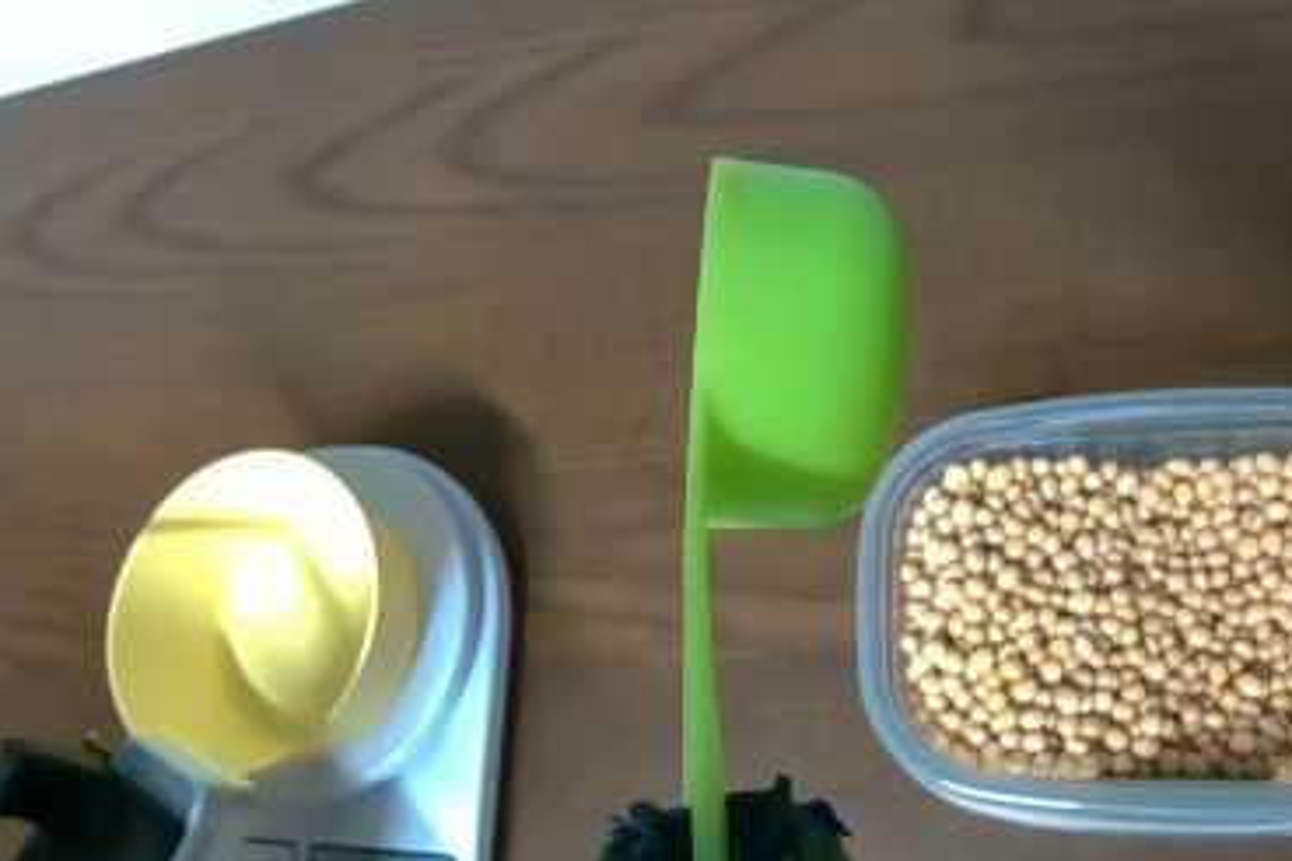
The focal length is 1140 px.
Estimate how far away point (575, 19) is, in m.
0.537
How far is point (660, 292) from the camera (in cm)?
47.9
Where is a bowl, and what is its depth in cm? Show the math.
Position in the image: (1143, 428)
Edges: (1178, 393), (1178, 834)
Size in the image = 834 - 393 = 441 px
Real size: about 12.0 cm
Depth = focal length * real size / size in the image = 1140 * 12.0 / 441 = 31.0 cm
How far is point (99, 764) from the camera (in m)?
0.338
